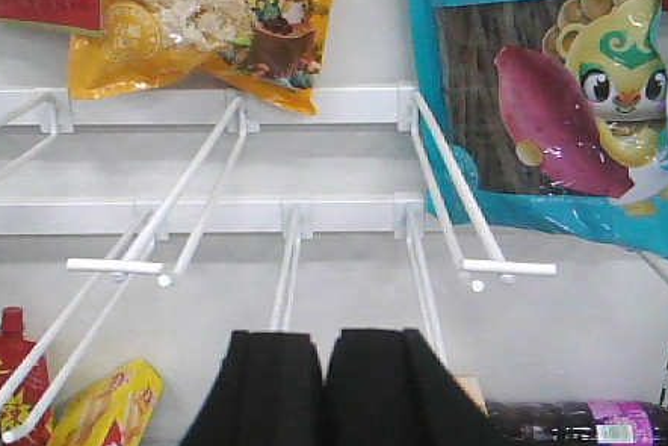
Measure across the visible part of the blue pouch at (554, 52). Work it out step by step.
Real span ~ 16.9 cm
Opposite edges: (417, 63), (654, 45)
Apparent span = sqrt((654 - 417)**2 + (63 - 45)**2) = 238 px
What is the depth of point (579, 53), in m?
0.475
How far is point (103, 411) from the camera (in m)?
0.649
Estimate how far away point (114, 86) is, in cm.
53.0
